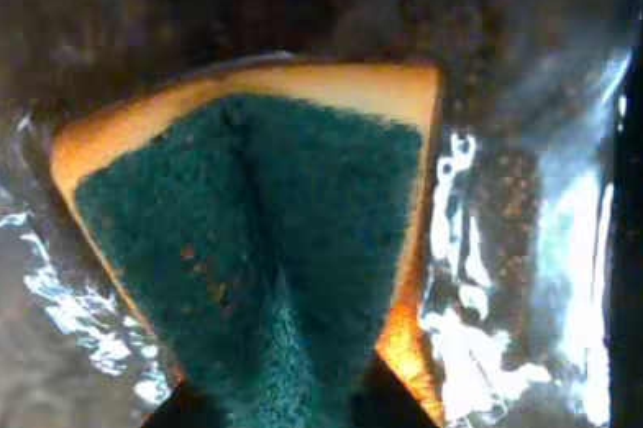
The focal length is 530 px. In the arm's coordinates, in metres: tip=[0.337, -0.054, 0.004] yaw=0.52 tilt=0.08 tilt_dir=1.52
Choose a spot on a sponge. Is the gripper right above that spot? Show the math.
Sponge: at (240, 182)
Spot straight below the gripper: (283, 337)
Offset right in the picture ≈ -0.007 m
Offset up in the picture ≈ 0.038 m
Picture right, in the arm's axes = (cos(yaw), sin(yaw)) = (cos(0.52), sin(0.52)) = (0.868, 0.497)
Picture up, in the arm's axes = (-sin(yaw), cos(yaw)) = (-0.497, 0.868)
Move = offset right · picture right + offset up · picture up = -0.007 · (0.868, 0.497) + 0.038 · (-0.497, 0.868) = (-0.025, 0.030) m
New position = tip + move = (0.337, -0.054) + (-0.025, 0.030) = (0.312, -0.024) m
Length of the move = √((-0.025)² + 0.030²) = 0.039 m
Lined up (within 0.02 m)? 0.039 ≥ 0.02, so no
